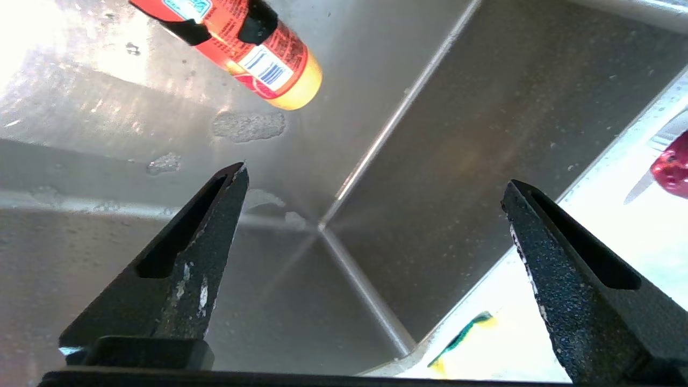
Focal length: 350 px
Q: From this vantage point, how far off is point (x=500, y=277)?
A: 37.5 cm
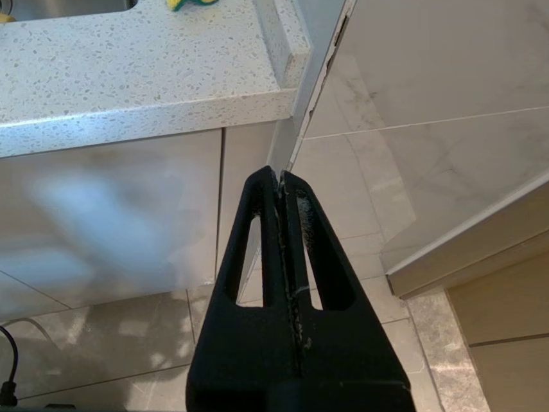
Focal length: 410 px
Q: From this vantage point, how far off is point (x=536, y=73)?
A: 36.6 cm
